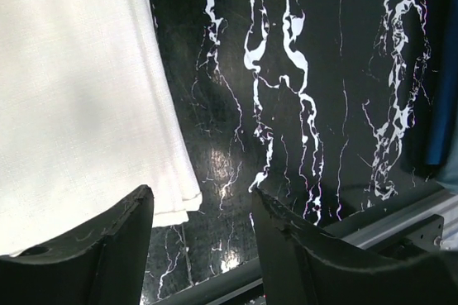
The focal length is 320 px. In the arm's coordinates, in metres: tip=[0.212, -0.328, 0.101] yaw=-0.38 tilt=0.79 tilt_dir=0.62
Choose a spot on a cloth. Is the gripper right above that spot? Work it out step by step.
Cloth: at (59, 116)
Spot straight below the gripper: (149, 158)
Gap right in the image ≈ -0.052 m
Gap up in the image ≈ 0.031 m
Image right, in the arm's axes = (cos(yaw), sin(yaw)) = (cos(-0.38), sin(-0.38)) = (0.929, -0.371)
Image up, in the arm's axes = (-sin(yaw), cos(yaw)) = (0.371, 0.929)
Move = gap right × image right + gap up × image up = -0.052 × (0.929, -0.371) + 0.031 × (0.371, 0.929) = (-0.037, 0.048) m
Goal = tip + move = (0.212, -0.328) + (-0.037, 0.048) = (0.175, -0.280) m
Distance to move = √((-0.037)² + 0.048²) = 0.061 m
Lined up (within 0.02 m)? 0.061 ≥ 0.02, so no
